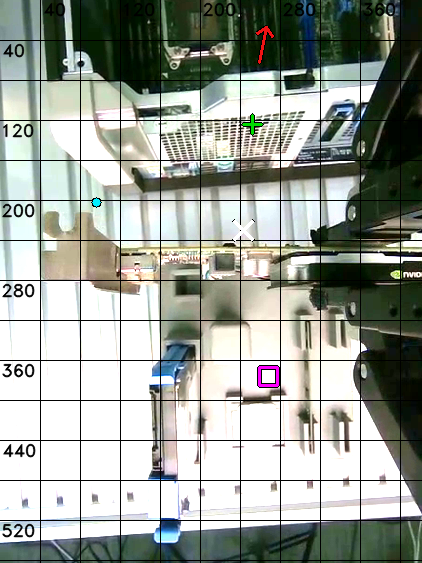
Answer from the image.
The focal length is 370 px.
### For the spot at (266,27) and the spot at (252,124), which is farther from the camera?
From the camera's viewpoint, the farther of the spot at (266,27) and the spot at (252,124) is the spot at (266,27).

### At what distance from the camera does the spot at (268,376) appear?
Seen from the camera, the spot at (268,376) lies at a depth of 40.1 centimetres.

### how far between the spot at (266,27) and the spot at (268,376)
The spot at (266,27) and the spot at (268,376) are 37.5 centimetres apart.

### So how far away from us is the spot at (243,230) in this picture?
The distance from the camera to the spot at (243,230) is 40.9 centimetres.

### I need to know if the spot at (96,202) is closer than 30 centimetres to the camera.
no

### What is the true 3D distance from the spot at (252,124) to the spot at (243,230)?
Measured point to point, the spot at (252,124) and the spot at (243,230) are 14.2 centimetres apart.

